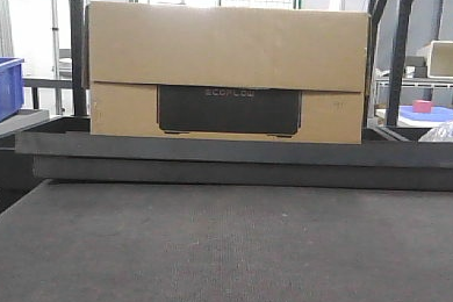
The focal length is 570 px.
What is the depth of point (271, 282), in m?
0.579
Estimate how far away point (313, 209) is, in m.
0.841
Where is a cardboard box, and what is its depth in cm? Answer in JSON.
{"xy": [234, 73], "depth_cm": 91.0}
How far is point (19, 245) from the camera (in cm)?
67.5
